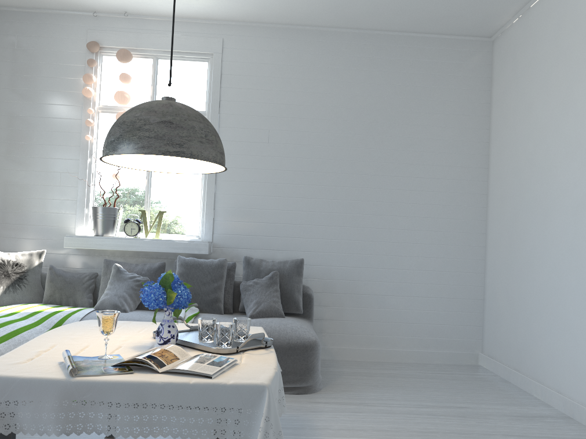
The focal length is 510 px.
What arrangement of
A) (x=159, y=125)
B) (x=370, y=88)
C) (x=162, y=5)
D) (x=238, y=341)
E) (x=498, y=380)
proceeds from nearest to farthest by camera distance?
1. (x=159, y=125)
2. (x=238, y=341)
3. (x=498, y=380)
4. (x=162, y=5)
5. (x=370, y=88)

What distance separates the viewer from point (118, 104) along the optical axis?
5.74m

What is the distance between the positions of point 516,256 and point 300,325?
2.24 meters

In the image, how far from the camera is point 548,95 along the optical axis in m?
4.61

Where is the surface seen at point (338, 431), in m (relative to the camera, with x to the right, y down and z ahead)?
(0.30, 1.42, 3.41)

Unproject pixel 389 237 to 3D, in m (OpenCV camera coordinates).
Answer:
(1.08, 0.20, 5.73)

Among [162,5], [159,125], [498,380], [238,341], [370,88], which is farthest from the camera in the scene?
[370,88]

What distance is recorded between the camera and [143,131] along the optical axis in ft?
7.34

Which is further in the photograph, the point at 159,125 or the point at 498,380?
the point at 498,380

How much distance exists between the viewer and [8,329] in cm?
375

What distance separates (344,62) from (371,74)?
327 millimetres

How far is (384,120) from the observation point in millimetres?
5786

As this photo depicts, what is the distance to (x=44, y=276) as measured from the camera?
518 centimetres

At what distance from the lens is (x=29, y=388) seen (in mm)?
1800

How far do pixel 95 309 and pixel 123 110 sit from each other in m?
2.27

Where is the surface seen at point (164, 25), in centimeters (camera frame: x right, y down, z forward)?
(-142, -215, 573)

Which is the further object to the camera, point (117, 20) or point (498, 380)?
point (117, 20)

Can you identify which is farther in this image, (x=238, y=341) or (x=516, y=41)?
(x=516, y=41)

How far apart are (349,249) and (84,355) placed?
150 inches

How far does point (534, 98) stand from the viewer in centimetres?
486

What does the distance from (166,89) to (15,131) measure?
5.50ft

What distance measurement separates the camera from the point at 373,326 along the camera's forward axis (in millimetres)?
5671

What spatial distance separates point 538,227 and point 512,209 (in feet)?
1.80
